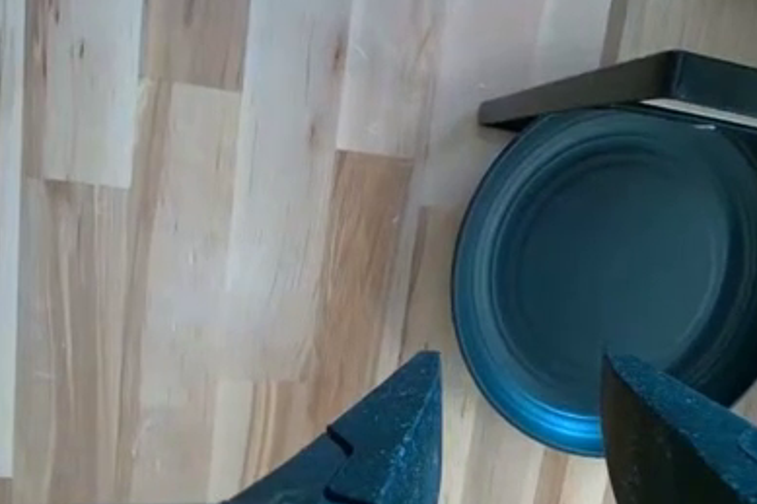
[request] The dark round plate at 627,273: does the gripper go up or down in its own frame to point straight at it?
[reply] Down
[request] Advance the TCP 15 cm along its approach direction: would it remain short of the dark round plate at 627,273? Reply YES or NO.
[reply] YES
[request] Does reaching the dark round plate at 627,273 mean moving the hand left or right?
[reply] Right
